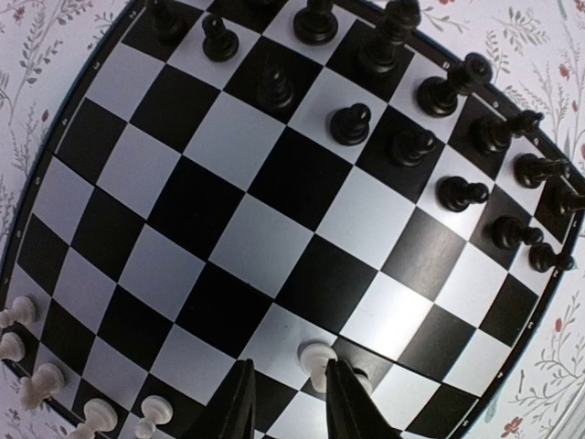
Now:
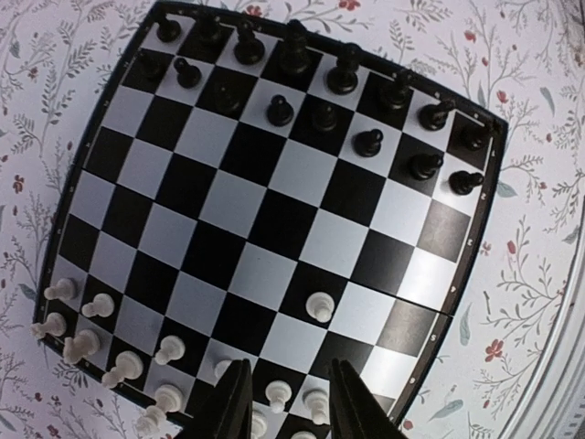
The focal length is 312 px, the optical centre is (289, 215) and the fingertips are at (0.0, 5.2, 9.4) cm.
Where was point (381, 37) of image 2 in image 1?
[476, 47]
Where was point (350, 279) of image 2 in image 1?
[396, 361]
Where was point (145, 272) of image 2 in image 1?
[126, 314]
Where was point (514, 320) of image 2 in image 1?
[538, 398]
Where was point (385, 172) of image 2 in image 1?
[467, 234]
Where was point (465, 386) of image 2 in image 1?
out of view
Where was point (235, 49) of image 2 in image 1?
[296, 19]
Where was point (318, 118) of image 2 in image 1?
[404, 146]
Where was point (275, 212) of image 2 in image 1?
[320, 269]
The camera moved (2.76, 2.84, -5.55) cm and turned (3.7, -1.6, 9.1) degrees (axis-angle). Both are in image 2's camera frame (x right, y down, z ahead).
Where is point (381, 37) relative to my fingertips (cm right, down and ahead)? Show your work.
In image 1: (476, 47)
Lens distortion: too large to triangulate
Depth ≈ 19.9 cm
Right of the camera ≈ 6.8 cm
Down from the camera ≈ -13.2 cm
From the fingertips = (right, down, depth) - fingertips = (6.8, -13.2, 19.9) - (0.0, 5.2, 9.4) = (6.8, -18.4, 10.5) cm
Between the fingers? no
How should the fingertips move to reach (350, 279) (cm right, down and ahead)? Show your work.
In image 1: (396, 361)
Lens distortion: too large to triangulate
Depth ≈ 17.5 cm
Right of the camera = (x - centre x) · depth / focal length = (350 - 289) · 17.5 / 312 = 3.4 cm
Down from the camera = (y - centre y) · depth / focal length = (279 - 215) · 17.5 / 312 = 3.6 cm
From the fingertips = (right, down, depth) - fingertips = (3.4, 3.6, 17.5) - (0.0, 5.2, 9.4) = (3.4, -1.6, 8.1) cm
Between the fingers? no
